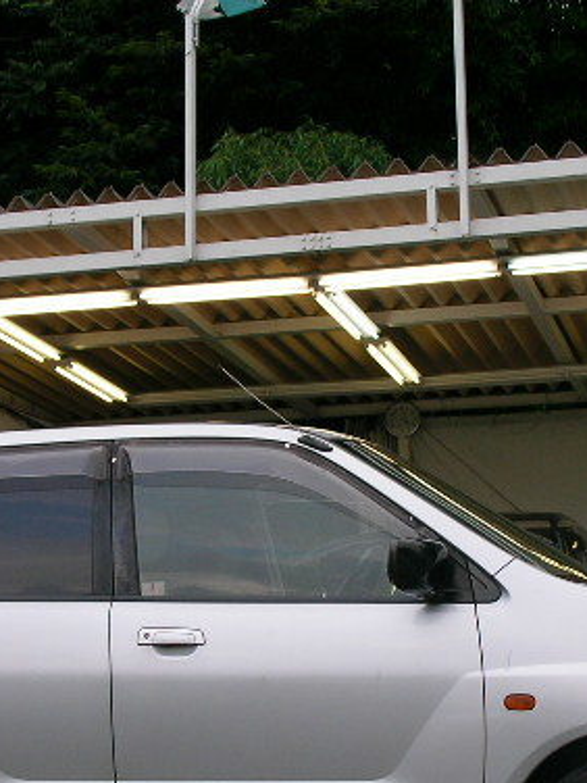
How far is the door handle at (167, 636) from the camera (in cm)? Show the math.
Endpoints: (137, 638), (205, 638)
Actual span: about 19.6 cm
Span in the image = 205 - 137 = 68 px
Focal length: about 1810 px
Depth = focal length * actual span / span in the image = 1810 * 19.6 / 68 = 521.7 cm
